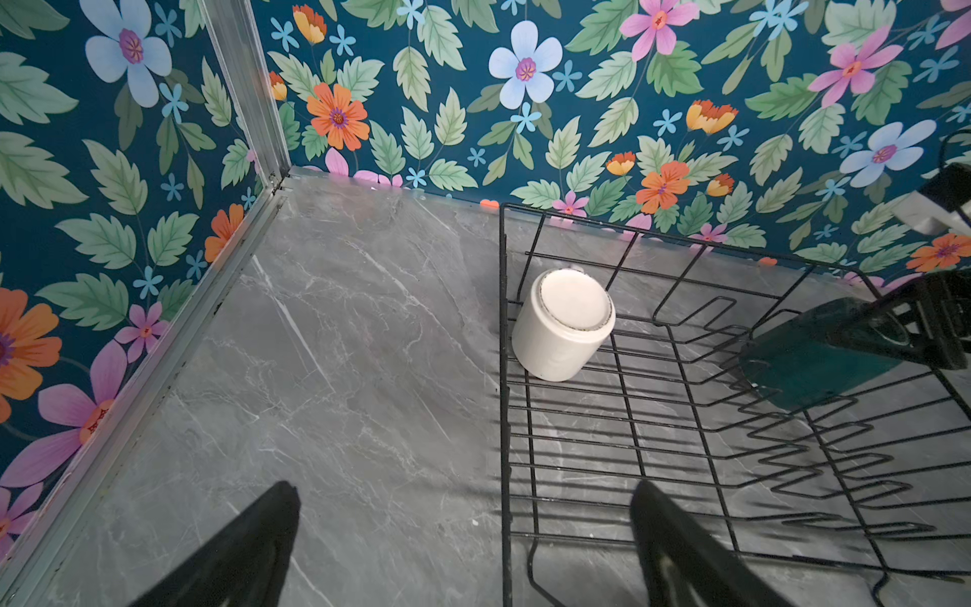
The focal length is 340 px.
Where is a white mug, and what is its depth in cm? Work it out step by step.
Pixel: (564, 321)
Endpoints: (524, 366), (594, 279)
Span in the image = √((594 − 524)² + (366 − 279)²) = 112 px
True span ≈ 11.0 cm
Depth = focal length × true span ÷ span in the image = 340 × 11.0 ÷ 112 = 33.4 cm
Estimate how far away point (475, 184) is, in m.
0.545
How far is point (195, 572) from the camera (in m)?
0.065
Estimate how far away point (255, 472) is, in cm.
29.1
